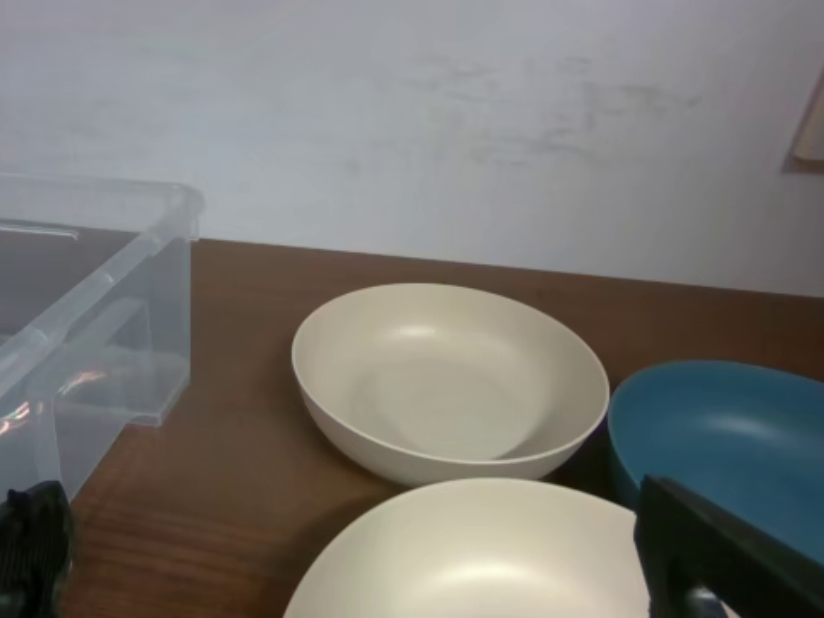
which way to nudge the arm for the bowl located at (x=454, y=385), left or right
Right
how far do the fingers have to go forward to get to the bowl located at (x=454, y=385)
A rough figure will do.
About 280 mm
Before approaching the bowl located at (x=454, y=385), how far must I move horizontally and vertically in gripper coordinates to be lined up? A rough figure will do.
82 mm to the right and 153 mm down
